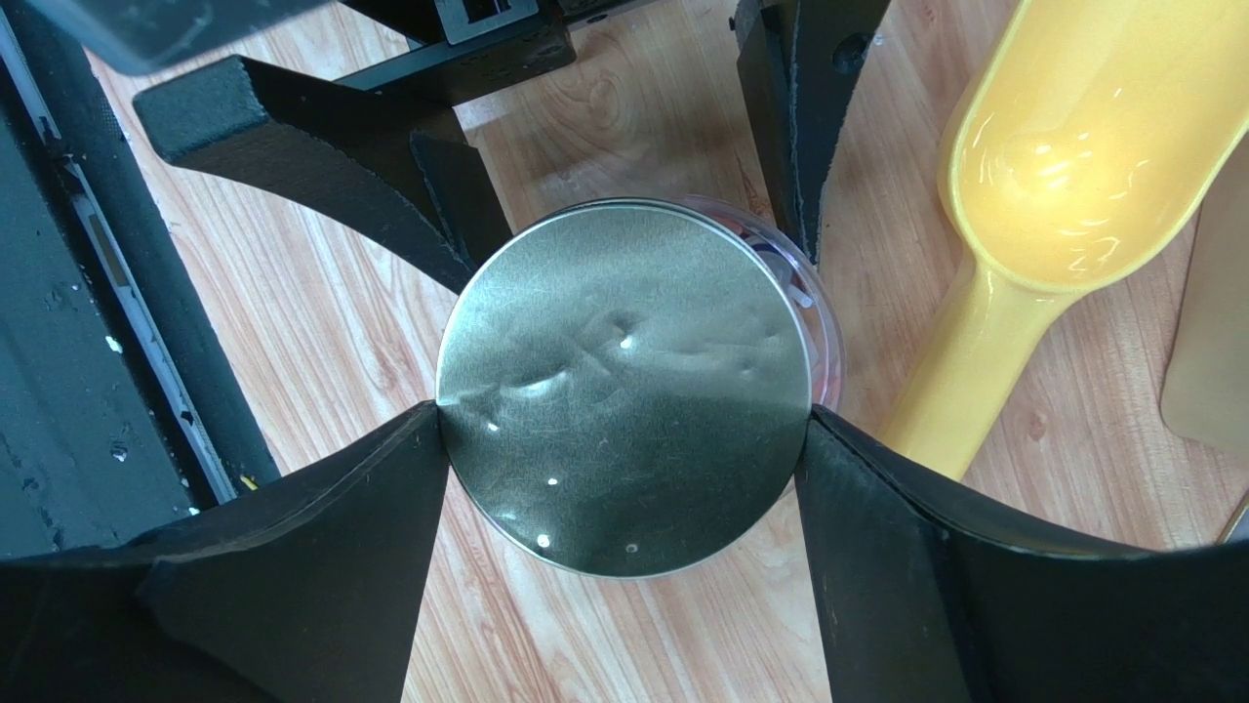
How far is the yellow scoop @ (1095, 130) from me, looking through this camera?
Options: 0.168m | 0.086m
0.168m
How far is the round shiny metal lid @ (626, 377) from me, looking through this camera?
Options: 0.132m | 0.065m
0.132m
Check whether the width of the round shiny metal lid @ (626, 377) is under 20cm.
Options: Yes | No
Yes
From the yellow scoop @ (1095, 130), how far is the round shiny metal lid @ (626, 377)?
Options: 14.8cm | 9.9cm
14.8cm
